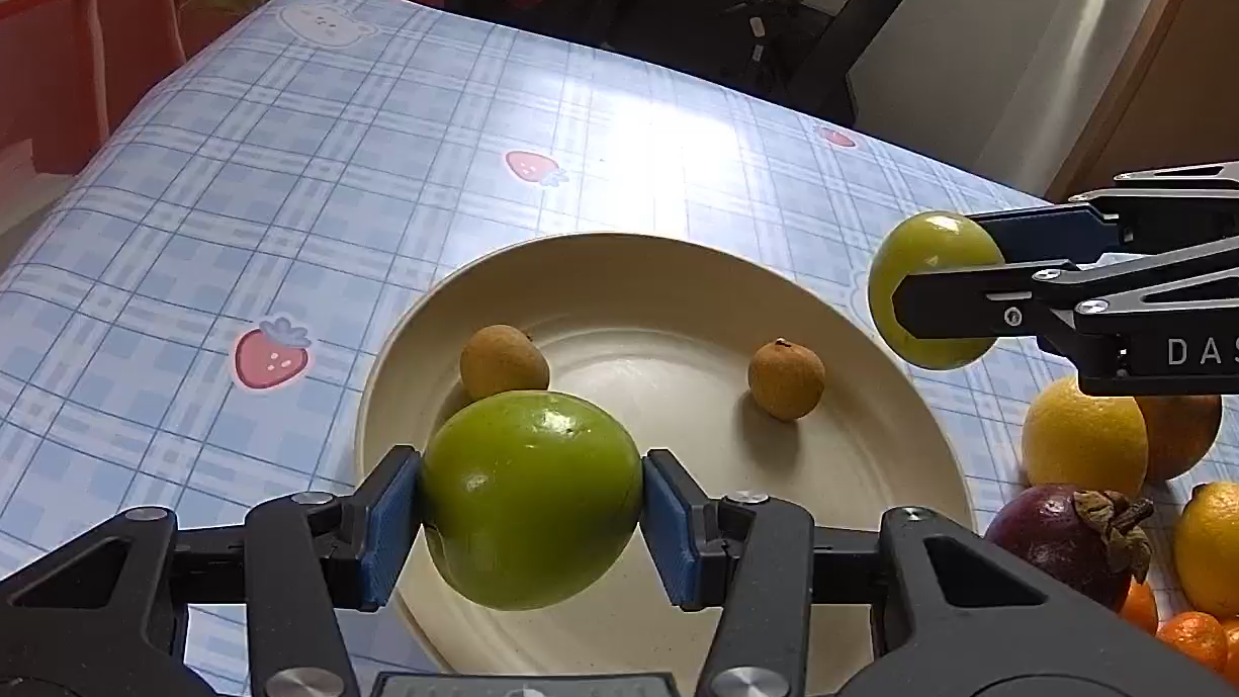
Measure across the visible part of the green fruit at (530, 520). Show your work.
True size ≈ 4.1 cm
Endpoints: (530, 390), (530, 608)
Size in the image = 608 − 390 = 218 px
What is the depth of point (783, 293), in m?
0.275
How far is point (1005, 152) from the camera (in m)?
1.006
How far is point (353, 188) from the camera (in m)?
0.351
